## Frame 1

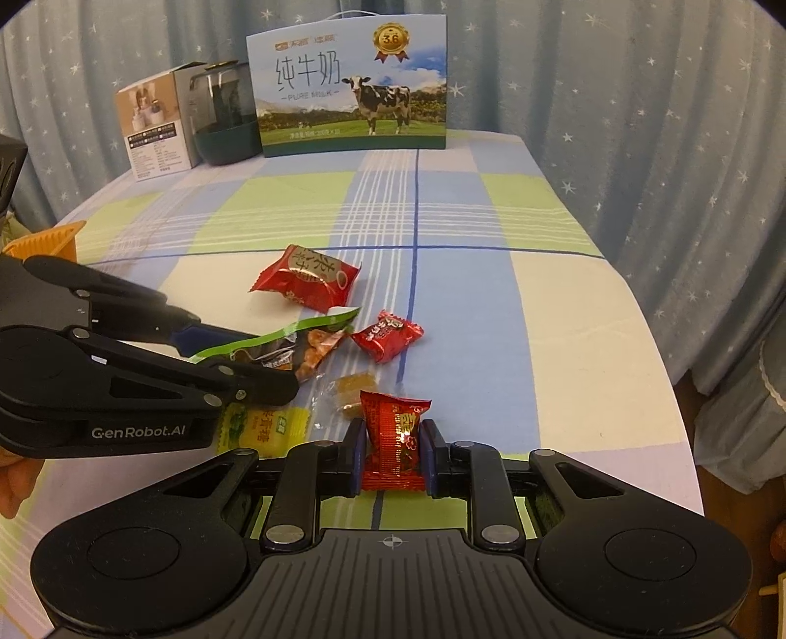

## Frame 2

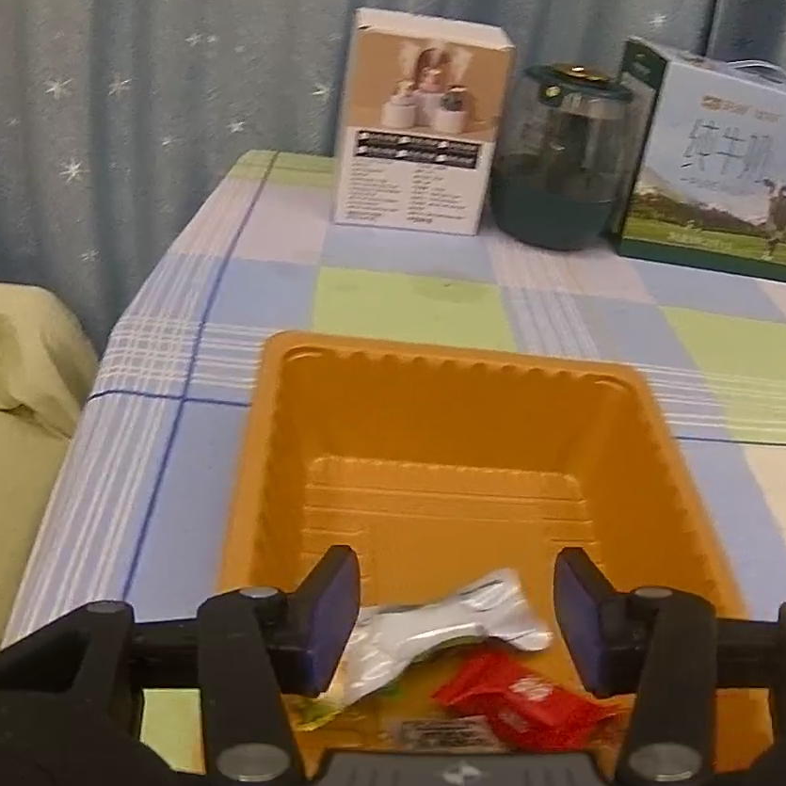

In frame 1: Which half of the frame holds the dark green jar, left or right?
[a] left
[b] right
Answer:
a
